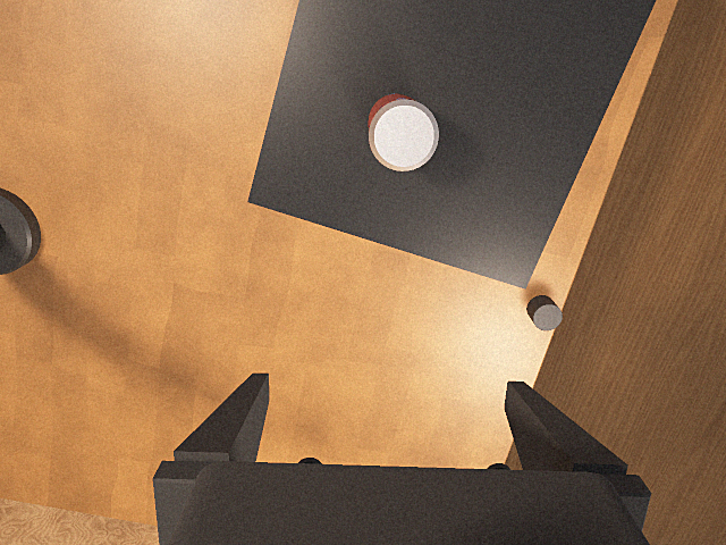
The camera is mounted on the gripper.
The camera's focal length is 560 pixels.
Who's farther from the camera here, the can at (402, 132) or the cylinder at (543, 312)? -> The cylinder sits farther back.
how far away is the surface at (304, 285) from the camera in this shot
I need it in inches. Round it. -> Somewhere near 24 in.
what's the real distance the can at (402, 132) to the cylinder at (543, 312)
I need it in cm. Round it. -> Estimated: 27 cm.
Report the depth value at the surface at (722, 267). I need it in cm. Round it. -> Roughly 146 cm from the viewpoint.
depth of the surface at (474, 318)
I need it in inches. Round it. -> The camera is 24 in from the surface at (474, 318).
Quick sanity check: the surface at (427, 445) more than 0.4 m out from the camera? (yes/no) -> Yes
